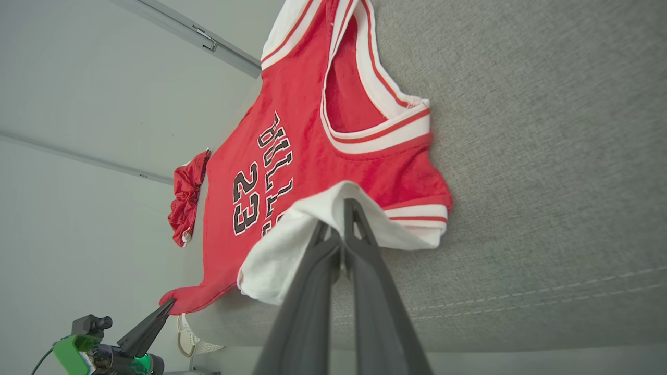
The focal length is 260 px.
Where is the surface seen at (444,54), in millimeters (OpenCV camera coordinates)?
(71, -83, 163)

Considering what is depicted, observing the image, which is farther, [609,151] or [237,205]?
[237,205]

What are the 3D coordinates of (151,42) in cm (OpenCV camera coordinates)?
(-53.8, -42.0, 73.7)

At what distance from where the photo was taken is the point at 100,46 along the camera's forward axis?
0.728m

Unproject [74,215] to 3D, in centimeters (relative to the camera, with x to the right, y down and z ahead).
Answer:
(-118.9, 14.3, 113.0)

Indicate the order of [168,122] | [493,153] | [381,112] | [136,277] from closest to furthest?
1. [493,153]
2. [381,112]
3. [168,122]
4. [136,277]

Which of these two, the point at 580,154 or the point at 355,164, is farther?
the point at 355,164

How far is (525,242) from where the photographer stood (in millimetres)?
128

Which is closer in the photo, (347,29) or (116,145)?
(347,29)

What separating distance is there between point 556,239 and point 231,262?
34.8 cm

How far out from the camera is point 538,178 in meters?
0.122

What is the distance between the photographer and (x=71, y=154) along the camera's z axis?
1116 millimetres

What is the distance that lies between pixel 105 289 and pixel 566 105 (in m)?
1.708

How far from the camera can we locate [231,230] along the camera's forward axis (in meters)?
0.369

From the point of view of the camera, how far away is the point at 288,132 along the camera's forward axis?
0.280 metres

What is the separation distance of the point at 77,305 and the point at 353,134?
5.369ft

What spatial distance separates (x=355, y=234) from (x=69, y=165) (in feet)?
5.183

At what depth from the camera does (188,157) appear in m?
1.201

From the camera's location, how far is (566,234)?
0.116 m

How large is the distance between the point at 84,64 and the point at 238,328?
95.8cm

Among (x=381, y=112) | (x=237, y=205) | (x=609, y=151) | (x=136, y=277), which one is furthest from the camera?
(x=136, y=277)

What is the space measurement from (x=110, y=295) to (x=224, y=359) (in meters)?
0.708

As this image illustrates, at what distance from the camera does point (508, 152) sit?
131 millimetres
